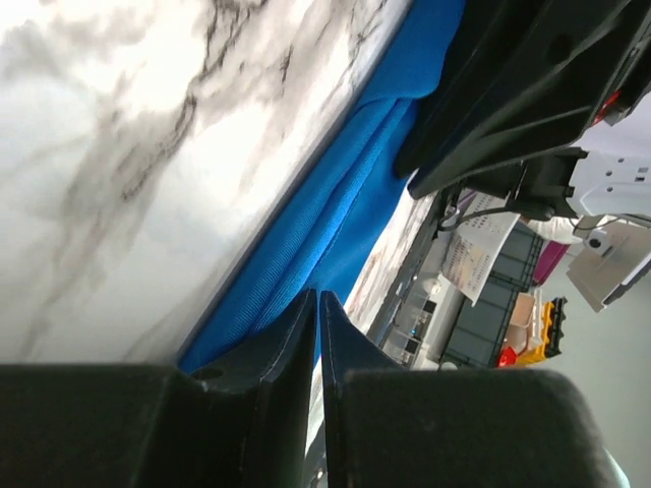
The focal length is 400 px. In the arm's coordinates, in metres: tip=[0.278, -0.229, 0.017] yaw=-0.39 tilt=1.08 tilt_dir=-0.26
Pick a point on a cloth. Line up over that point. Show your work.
Cloth: pixel (317, 246)
Where the gripper would land: (298, 293)
Error right in the image ≈ -0.003 m
Error up in the image ≈ 0.032 m
Image right, in the arm's axes = (cos(yaw), sin(yaw)) = (cos(-0.39), sin(-0.39)) = (0.925, -0.380)
Image up, in the arm's axes = (-sin(yaw), cos(yaw)) = (0.380, 0.925)
Move = error right × image right + error up × image up = -0.003 × (0.925, -0.380) + 0.032 × (0.380, 0.925) = (0.009, 0.031) m
Goal = tip + move = (0.278, -0.229) + (0.009, 0.031) = (0.287, -0.198) m
Distance to move = √(0.009² + 0.031²) = 0.032 m
Already lined up (within 0.02 m)? 0.032 ≥ 0.02, so no
